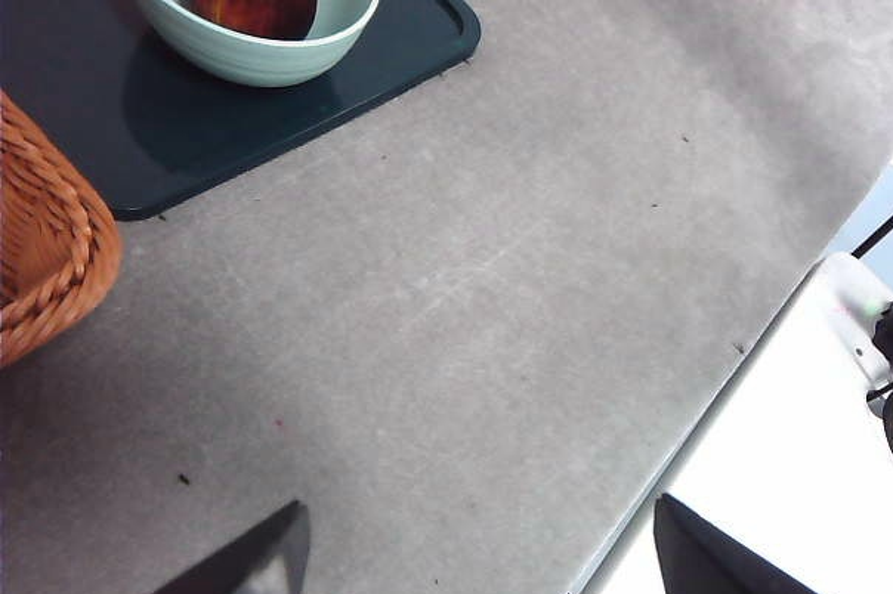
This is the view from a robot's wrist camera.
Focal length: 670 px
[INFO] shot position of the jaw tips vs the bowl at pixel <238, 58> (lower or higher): lower
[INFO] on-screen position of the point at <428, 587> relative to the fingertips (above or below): below
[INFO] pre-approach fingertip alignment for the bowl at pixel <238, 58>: left 0.113 meters; up 0.090 meters
